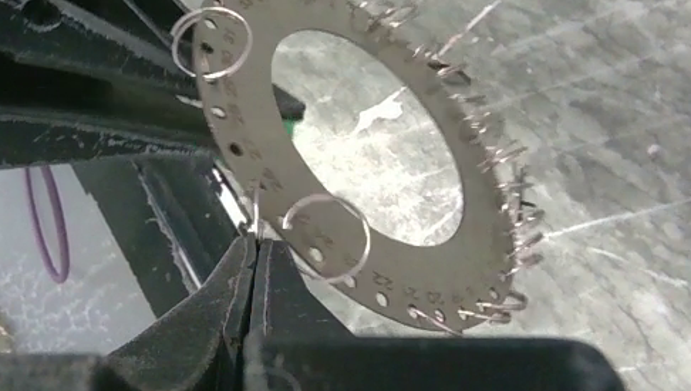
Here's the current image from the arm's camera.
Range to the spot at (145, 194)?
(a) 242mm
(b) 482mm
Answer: (b) 482mm
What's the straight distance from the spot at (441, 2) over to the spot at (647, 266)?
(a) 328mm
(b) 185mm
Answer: (b) 185mm
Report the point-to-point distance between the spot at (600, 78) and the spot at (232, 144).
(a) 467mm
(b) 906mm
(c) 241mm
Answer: (c) 241mm
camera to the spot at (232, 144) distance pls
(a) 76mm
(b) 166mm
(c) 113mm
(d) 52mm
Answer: (b) 166mm
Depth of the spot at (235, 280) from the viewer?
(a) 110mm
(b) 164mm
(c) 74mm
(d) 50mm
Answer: (a) 110mm
